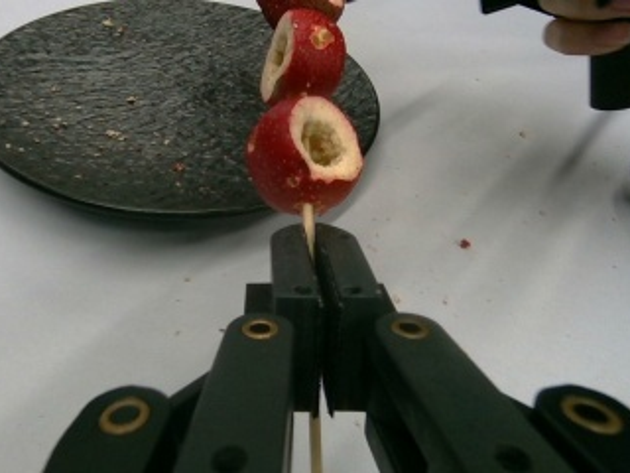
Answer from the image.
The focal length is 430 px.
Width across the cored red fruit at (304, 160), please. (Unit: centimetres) 2.9cm.
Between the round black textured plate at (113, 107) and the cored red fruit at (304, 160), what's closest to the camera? The cored red fruit.
